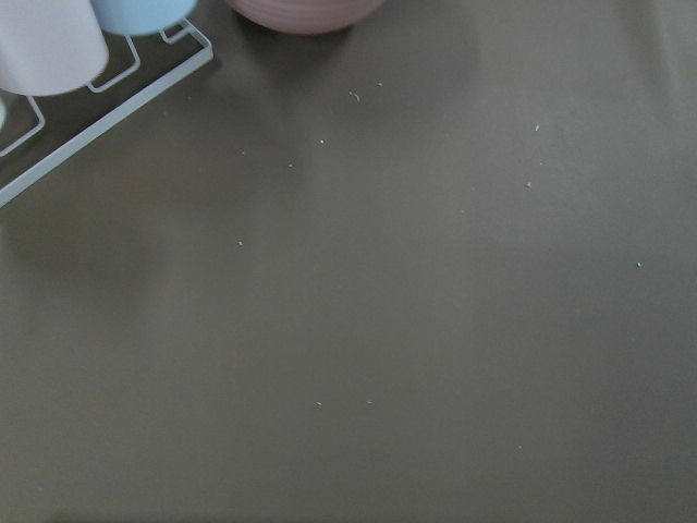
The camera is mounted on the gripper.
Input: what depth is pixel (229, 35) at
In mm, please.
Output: 441 millimeters
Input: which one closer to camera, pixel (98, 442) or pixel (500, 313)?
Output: Pixel (98, 442)
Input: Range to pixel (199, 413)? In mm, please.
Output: 342 millimeters
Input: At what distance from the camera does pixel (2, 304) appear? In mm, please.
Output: 347 millimeters
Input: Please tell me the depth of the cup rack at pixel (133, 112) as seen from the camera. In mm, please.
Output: 406 millimeters
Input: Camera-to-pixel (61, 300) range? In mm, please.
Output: 353 millimeters
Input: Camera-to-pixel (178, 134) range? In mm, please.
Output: 405 millimeters
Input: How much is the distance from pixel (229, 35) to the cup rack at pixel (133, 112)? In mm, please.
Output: 109 millimeters
